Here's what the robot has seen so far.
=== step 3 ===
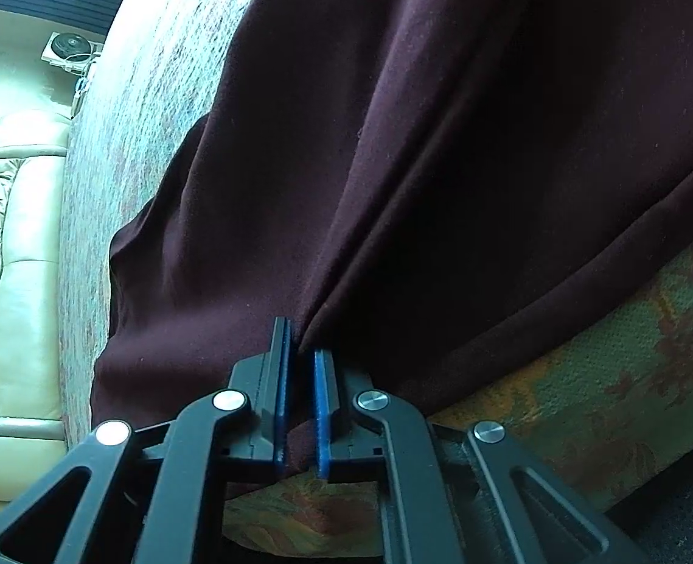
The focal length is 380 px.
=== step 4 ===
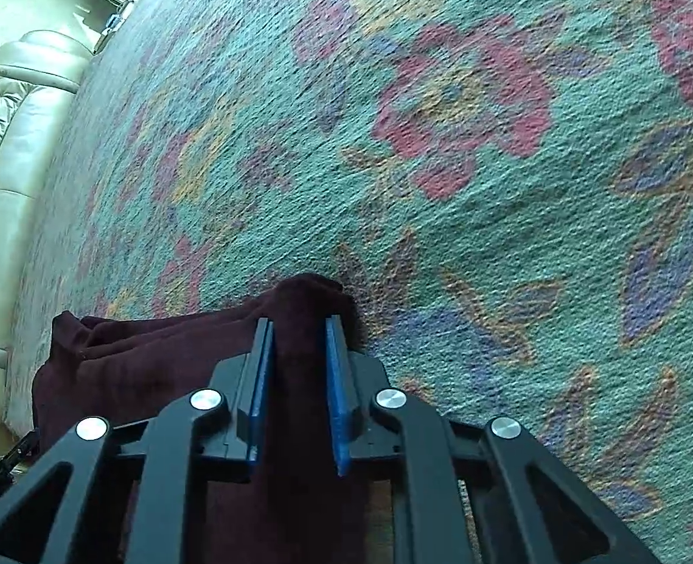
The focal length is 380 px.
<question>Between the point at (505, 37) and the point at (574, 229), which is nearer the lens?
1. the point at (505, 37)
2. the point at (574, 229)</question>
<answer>2</answer>
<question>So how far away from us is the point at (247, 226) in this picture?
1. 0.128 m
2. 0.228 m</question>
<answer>2</answer>
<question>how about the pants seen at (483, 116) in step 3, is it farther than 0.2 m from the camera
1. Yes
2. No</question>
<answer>2</answer>
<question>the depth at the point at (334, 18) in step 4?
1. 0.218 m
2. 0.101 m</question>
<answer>1</answer>
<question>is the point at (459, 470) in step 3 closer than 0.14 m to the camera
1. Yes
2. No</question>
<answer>1</answer>
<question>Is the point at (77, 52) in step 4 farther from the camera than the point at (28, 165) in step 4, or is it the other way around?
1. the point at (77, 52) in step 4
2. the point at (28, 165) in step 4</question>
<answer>1</answer>
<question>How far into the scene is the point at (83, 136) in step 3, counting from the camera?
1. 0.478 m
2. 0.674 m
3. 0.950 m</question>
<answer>3</answer>
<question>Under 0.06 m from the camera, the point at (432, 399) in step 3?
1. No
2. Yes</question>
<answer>1</answer>
